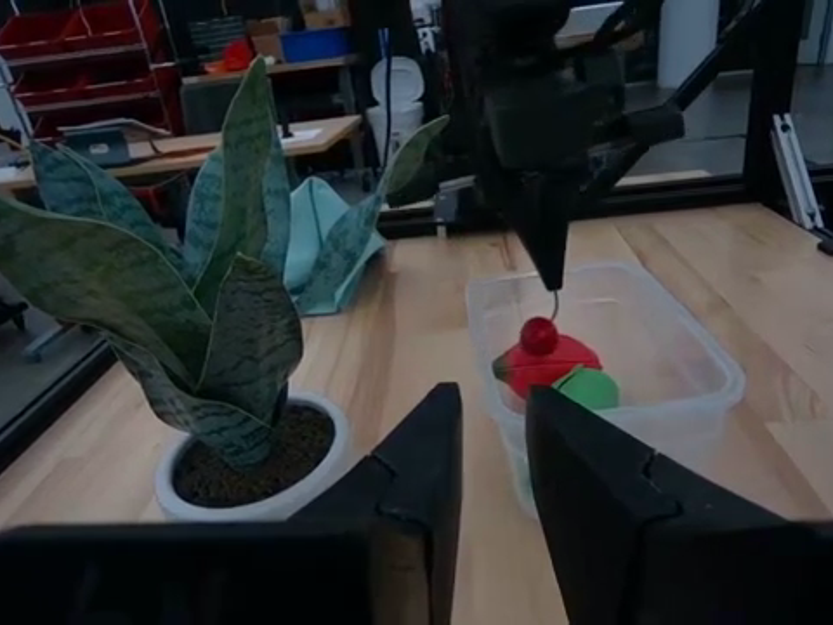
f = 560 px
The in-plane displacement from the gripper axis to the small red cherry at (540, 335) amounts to 5.3 cm to the right and 8.6 cm down.
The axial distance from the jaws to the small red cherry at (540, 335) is 25.8 cm.
